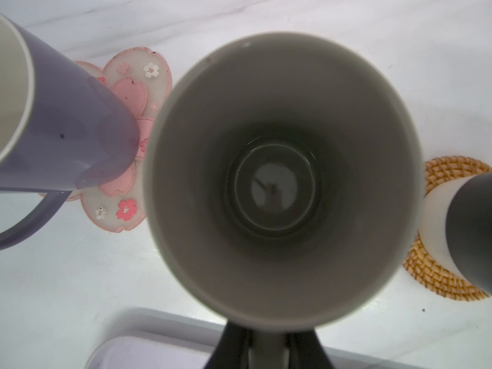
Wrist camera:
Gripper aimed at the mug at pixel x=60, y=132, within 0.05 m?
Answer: Nope
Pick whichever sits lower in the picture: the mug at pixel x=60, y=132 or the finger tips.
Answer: The finger tips
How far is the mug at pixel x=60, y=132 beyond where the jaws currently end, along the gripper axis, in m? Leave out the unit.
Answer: 0.043
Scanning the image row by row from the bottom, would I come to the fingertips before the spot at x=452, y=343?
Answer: Nope
